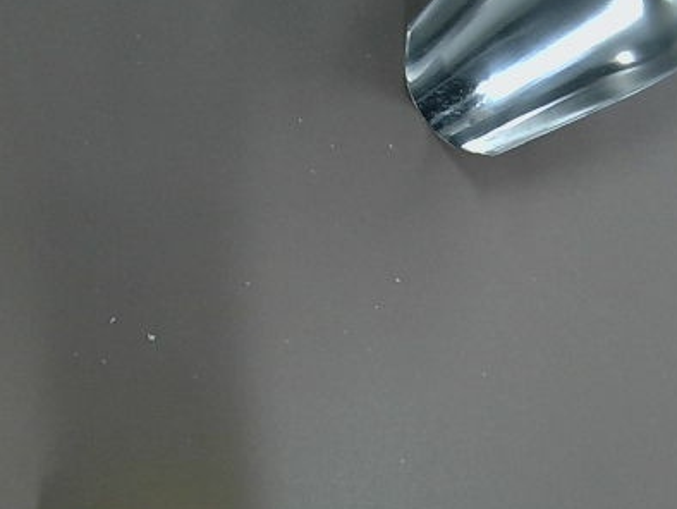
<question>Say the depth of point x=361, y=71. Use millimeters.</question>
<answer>It's roughly 371 mm from the lens.</answer>
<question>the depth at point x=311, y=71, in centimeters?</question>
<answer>37.2 cm or so.</answer>
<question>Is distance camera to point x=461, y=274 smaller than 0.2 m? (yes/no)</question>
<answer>no</answer>
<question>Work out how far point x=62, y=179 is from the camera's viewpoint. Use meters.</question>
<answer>I'd say 0.378 m.</answer>
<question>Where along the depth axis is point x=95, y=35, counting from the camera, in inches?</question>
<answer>Its depth is about 14.8 in.</answer>
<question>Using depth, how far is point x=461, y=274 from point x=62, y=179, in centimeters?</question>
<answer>Just about 19.0 cm.</answer>
